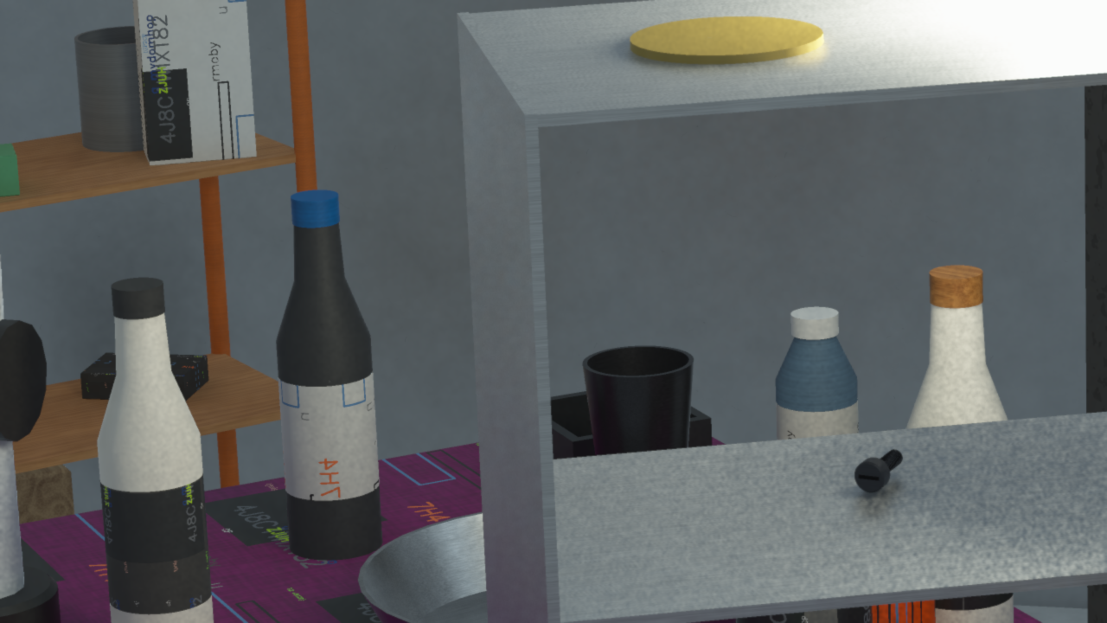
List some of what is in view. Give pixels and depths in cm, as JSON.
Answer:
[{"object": "bottle", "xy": [326, 396], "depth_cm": 237.9}, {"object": "coaster", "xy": [726, 40], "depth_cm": 167.4}]

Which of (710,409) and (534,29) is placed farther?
(710,409)

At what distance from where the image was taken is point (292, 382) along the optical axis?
238.4cm

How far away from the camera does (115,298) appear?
2178 mm

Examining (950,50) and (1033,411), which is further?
(1033,411)

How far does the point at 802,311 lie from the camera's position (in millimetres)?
2401

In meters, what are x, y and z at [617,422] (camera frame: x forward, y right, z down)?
(2.394, 0.041, 0.070)

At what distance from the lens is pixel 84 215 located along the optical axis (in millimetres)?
5101

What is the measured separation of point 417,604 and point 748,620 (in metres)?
0.31

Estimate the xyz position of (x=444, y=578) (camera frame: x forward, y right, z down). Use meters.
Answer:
(2.316, -0.066, 0.163)

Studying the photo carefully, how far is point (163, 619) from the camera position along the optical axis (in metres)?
2.21

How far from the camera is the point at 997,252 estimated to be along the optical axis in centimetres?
478.5

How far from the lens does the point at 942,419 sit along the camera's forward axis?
6.999ft

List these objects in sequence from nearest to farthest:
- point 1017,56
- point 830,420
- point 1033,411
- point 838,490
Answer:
point 1017,56
point 838,490
point 830,420
point 1033,411

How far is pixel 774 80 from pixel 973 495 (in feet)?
0.85

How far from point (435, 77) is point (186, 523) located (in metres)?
2.75

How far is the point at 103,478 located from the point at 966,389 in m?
0.50

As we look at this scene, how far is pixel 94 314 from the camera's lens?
5137 mm
